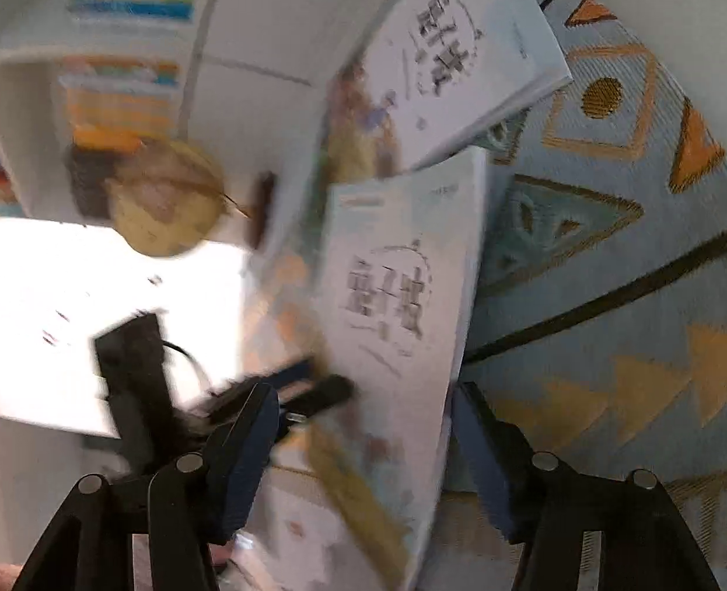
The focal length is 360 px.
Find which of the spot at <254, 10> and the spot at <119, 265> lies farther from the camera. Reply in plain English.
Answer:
My answer is the spot at <119, 265>.
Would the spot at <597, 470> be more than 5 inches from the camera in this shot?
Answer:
no
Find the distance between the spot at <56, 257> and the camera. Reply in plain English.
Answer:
It's roughly 57.5 inches from the lens.
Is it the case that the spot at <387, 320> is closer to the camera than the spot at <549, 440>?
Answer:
no
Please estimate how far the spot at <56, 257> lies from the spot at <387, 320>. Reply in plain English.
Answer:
Just about 84.6 inches.
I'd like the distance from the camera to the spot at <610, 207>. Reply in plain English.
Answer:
Depth: 3.6 inches.
